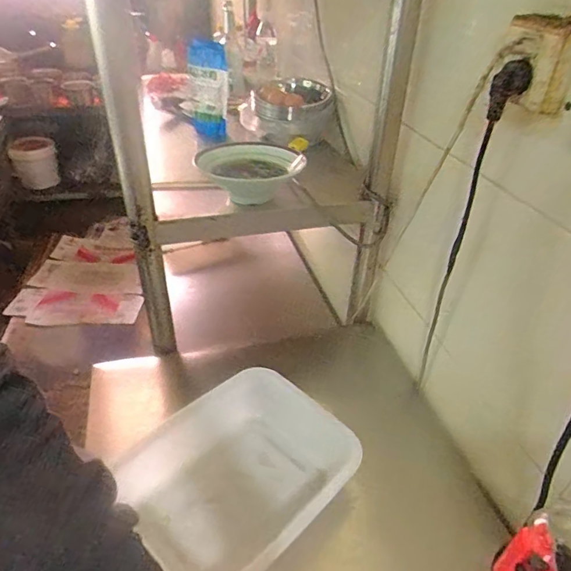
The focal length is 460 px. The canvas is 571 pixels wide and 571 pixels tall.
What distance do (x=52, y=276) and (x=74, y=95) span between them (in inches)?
37.03

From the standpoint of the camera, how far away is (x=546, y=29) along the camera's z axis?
0.477 meters

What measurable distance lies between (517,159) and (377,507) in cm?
56.3

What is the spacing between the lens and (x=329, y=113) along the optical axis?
3.520ft

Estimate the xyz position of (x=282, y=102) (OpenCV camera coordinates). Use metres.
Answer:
(-0.006, -0.411, 1.027)

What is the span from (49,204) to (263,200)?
87.27 inches

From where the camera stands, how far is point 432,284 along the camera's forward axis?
81.6 cm

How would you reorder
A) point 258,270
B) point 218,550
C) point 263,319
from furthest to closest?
point 258,270, point 263,319, point 218,550

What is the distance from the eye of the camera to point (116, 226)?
2.687 m

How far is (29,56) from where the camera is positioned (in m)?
2.374

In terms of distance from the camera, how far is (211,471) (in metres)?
0.716

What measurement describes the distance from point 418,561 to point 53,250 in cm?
252.5

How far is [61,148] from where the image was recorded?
8.293 ft

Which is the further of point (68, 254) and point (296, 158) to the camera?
point (68, 254)

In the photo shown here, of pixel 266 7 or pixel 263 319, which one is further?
pixel 266 7

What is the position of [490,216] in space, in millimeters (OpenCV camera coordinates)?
(289, -98, 645)

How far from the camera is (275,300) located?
136.6 centimetres

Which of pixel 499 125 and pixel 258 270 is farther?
pixel 258 270

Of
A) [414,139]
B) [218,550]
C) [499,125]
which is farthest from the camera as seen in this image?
[414,139]

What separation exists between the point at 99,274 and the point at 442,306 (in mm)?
1974

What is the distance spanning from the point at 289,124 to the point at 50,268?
1895 millimetres

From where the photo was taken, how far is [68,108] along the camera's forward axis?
2.373 m

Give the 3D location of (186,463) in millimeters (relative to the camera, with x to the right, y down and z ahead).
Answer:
(-157, 281, 722)
